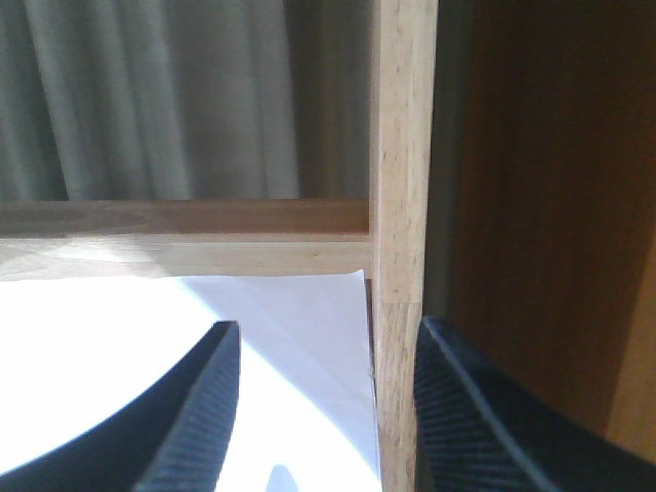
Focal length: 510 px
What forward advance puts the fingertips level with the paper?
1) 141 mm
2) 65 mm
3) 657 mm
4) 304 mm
1
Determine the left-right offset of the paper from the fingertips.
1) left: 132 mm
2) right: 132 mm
1
